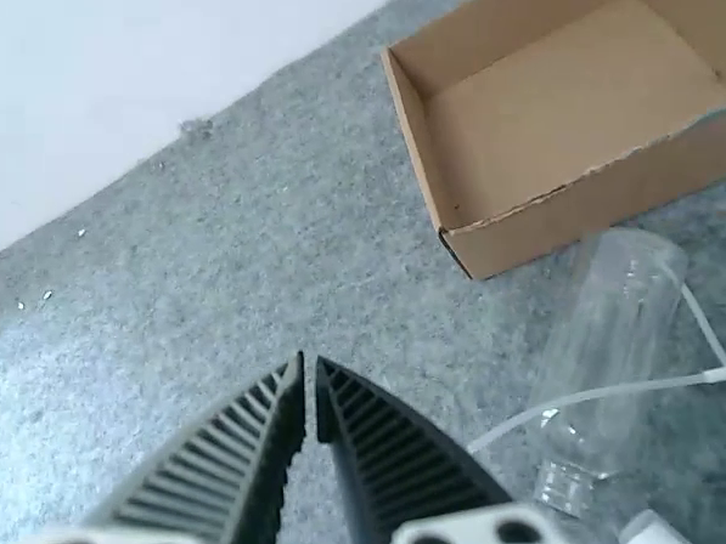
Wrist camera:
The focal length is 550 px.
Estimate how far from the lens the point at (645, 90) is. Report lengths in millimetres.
351 millimetres
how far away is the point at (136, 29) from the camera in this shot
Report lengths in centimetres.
55.0 centimetres
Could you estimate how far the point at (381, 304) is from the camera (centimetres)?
37.1 centimetres
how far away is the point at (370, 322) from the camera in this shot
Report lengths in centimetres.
36.9 centimetres
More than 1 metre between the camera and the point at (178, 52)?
no
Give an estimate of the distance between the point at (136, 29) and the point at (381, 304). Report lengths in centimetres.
39.9 centimetres
